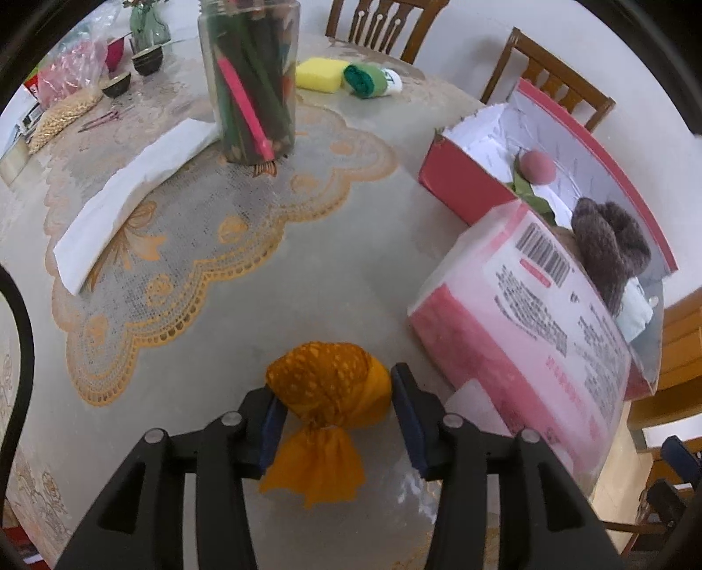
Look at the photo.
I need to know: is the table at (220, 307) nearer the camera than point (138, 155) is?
yes
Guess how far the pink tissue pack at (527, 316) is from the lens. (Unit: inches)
Roughly 4.0 in.
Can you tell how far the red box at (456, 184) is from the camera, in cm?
Close to 16.0 cm.
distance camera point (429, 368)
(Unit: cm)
Its depth is about 13.7 cm.
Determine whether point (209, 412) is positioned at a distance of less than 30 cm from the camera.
yes
